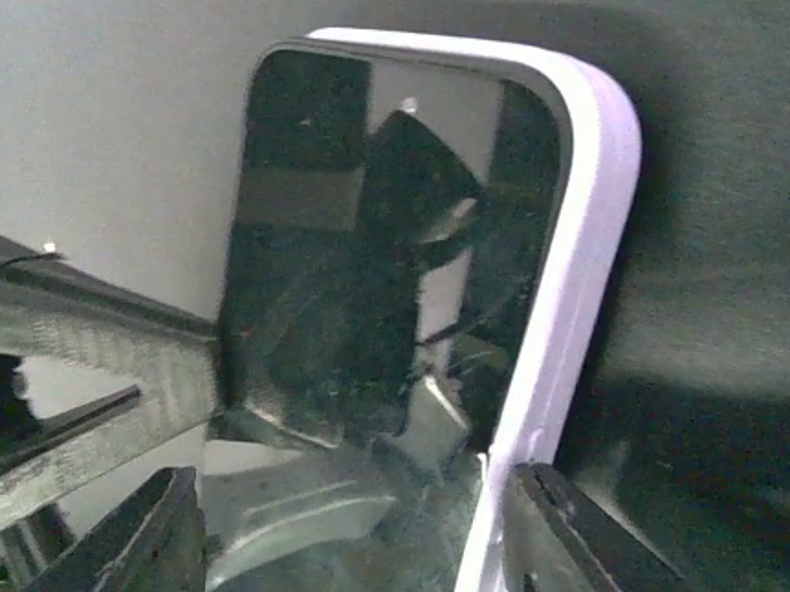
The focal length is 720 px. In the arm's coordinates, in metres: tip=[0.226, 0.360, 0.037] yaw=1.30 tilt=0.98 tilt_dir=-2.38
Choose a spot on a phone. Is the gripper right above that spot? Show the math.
Phone: pixel (437, 186)
Spot straight below the gripper: (421, 484)
Offset right in the image ≈ 0.002 m
Offset up in the image ≈ 0.042 m
Image right, in the arm's axes = (cos(yaw), sin(yaw)) = (cos(1.30), sin(1.30)) = (0.267, 0.964)
Image up, in the arm's axes = (-sin(yaw), cos(yaw)) = (-0.964, 0.267)
Move = offset right · image right + offset up · image up = 0.002 · (0.267, 0.964) + 0.042 · (-0.964, 0.267) = (-0.040, 0.013) m
Target = tip + move = (0.226, 0.360) + (-0.040, 0.013) = (0.186, 0.373) m
Length of the move = √((-0.040)² + 0.013²) = 0.042 m
Lined up (within 0.02 m)? 0.042 ≥ 0.02, so no
